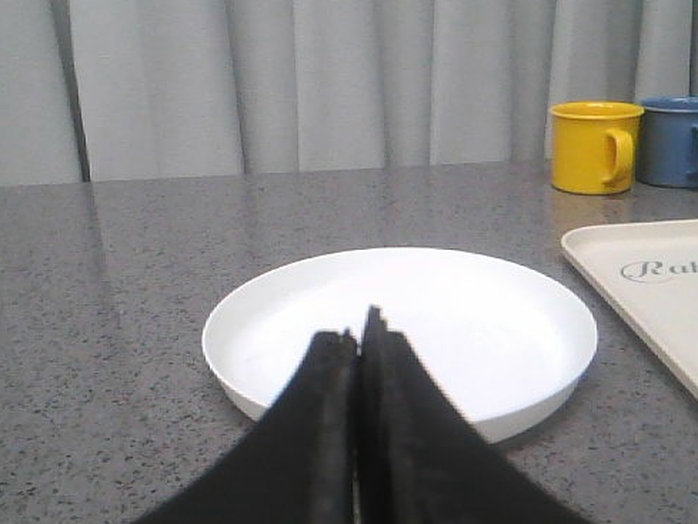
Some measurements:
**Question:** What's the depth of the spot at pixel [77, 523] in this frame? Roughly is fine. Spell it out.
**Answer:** Twenty-five centimetres

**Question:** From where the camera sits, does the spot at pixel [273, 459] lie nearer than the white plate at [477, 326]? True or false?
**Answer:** True

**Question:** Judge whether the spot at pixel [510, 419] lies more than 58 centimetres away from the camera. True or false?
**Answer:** False

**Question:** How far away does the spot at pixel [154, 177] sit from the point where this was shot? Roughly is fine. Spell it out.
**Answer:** Seventy-one centimetres

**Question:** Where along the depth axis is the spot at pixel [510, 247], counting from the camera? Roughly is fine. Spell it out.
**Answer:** Forty-eight centimetres

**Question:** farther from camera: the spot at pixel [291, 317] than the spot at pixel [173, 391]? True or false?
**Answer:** True

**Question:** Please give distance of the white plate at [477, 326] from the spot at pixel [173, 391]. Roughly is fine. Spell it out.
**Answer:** Sixteen centimetres

